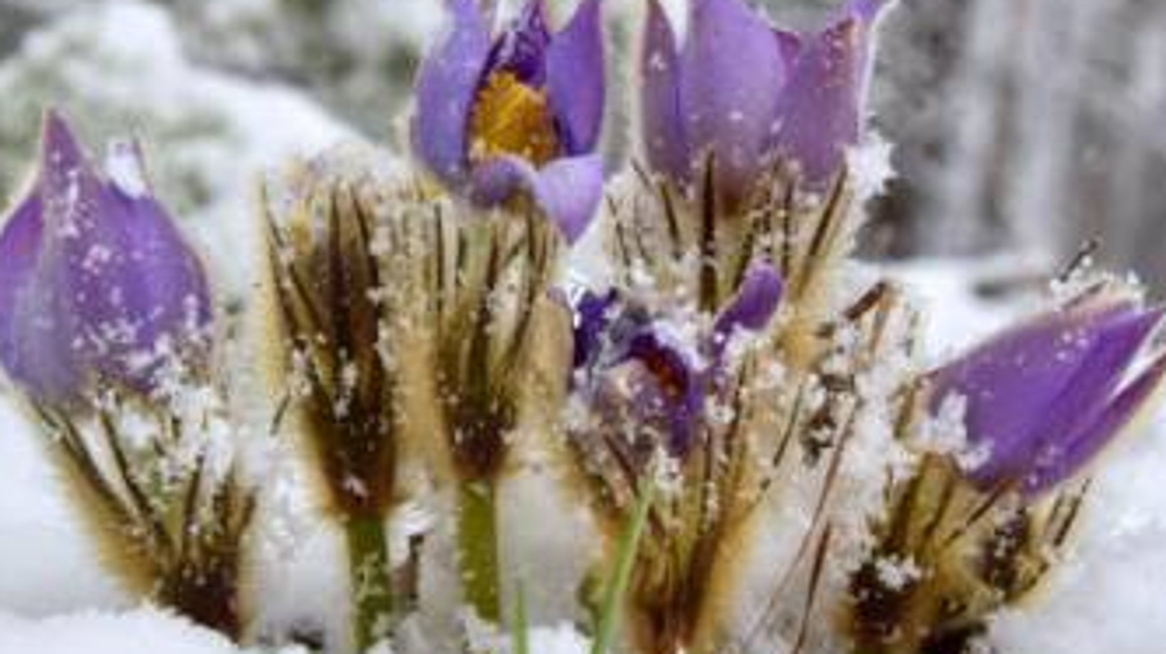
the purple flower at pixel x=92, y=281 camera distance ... 43.3 cm
